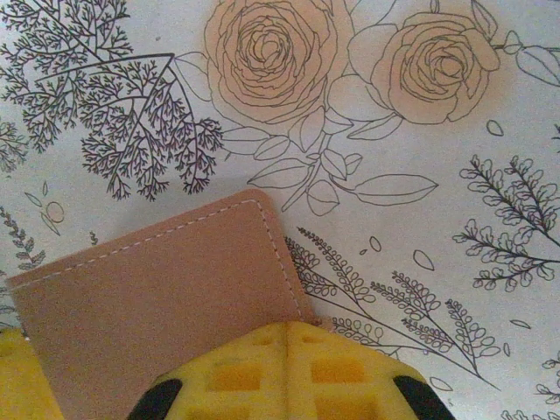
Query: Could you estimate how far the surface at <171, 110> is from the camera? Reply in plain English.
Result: From the lens, the surface at <171, 110> is about 9.9 centimetres away.
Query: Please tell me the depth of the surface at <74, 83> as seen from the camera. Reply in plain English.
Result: The depth of the surface at <74, 83> is 10.5 centimetres.
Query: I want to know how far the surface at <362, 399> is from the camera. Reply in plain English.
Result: In camera coordinates, the surface at <362, 399> has a depth of 5.8 centimetres.
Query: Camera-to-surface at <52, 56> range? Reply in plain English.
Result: The surface at <52, 56> is at a depth of 10.5 centimetres.
